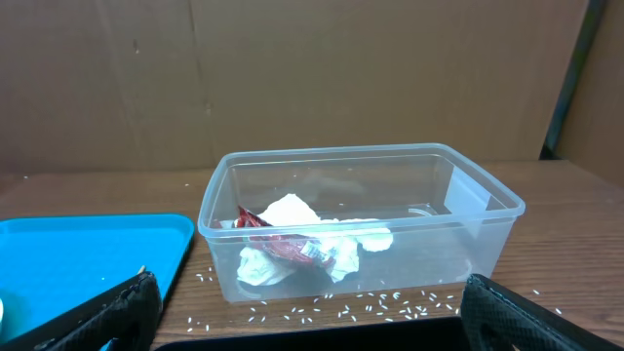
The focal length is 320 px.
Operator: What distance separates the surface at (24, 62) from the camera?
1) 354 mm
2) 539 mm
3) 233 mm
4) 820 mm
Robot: 2
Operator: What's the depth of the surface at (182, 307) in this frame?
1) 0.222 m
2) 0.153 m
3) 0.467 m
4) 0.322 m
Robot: 4
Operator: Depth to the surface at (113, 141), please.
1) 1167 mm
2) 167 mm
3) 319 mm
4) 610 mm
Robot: 4
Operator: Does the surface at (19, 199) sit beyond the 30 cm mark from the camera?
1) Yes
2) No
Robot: 1
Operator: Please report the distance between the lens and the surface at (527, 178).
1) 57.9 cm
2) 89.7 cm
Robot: 1
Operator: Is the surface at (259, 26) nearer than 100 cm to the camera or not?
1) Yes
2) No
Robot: 1
